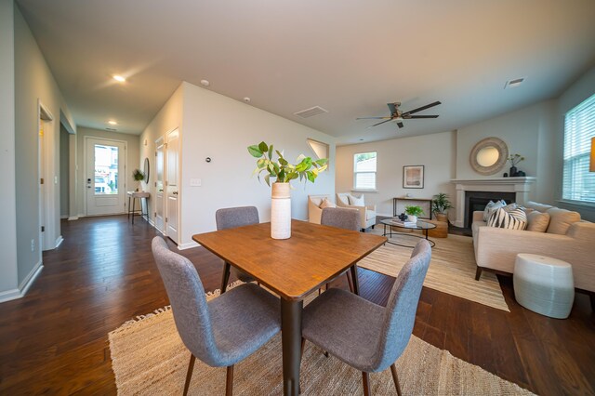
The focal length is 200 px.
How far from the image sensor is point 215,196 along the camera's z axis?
3.45m

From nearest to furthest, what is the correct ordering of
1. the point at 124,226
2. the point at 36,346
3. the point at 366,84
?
the point at 36,346
the point at 366,84
the point at 124,226

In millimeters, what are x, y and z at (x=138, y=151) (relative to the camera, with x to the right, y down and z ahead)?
(-5197, -1500, 6508)

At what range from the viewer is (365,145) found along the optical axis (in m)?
7.01

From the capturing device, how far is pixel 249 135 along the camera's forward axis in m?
3.90

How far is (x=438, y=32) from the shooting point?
2.02 metres

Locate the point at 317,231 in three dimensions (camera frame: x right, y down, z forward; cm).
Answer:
(16, 26, 157)

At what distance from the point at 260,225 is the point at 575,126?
16.6 feet

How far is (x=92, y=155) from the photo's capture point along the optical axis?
5.85m

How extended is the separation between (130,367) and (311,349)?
3.51ft

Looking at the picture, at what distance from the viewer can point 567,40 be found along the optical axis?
7.06ft

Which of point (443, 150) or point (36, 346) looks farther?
point (443, 150)

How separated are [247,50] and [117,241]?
12.4 feet

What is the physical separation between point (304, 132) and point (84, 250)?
15.6 feet

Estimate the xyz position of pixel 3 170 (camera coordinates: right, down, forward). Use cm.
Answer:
(-248, -23, 169)

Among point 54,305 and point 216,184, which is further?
point 216,184

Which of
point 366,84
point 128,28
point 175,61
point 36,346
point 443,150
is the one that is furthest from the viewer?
point 443,150

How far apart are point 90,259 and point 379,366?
144 inches

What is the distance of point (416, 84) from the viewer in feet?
9.89

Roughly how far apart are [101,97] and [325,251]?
5.11 metres

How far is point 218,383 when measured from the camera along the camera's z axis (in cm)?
107

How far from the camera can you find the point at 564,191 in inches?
132

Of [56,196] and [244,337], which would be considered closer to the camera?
[244,337]
